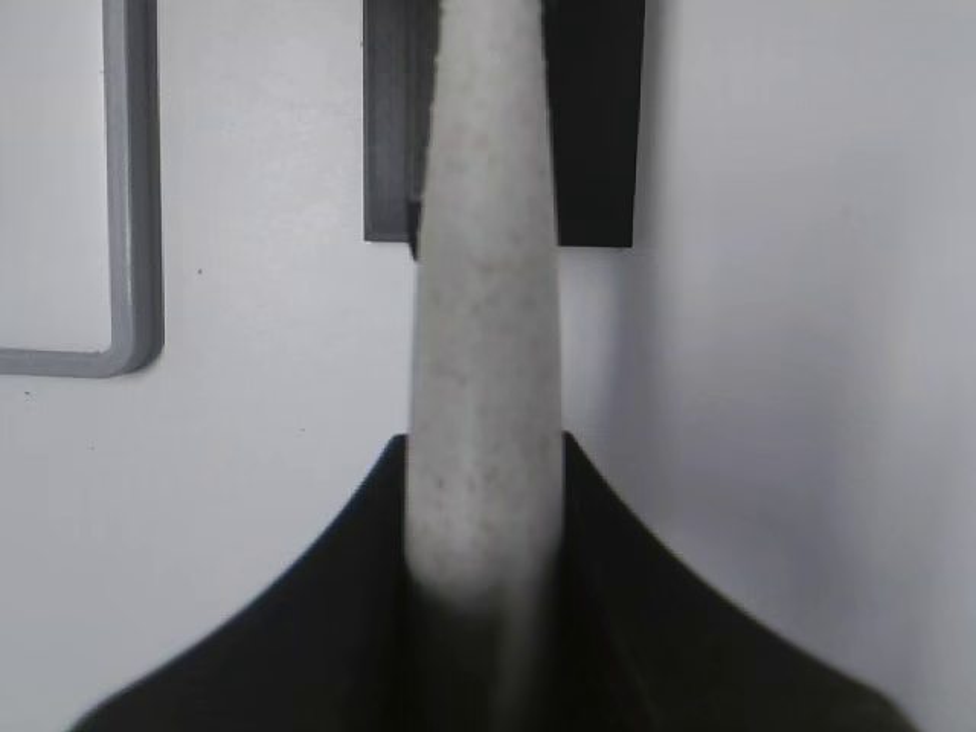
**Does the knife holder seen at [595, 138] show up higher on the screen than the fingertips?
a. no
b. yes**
b

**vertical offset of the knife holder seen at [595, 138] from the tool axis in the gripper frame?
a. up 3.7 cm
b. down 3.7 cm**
a

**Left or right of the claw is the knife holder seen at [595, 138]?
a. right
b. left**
a

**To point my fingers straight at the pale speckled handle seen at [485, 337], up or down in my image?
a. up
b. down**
a

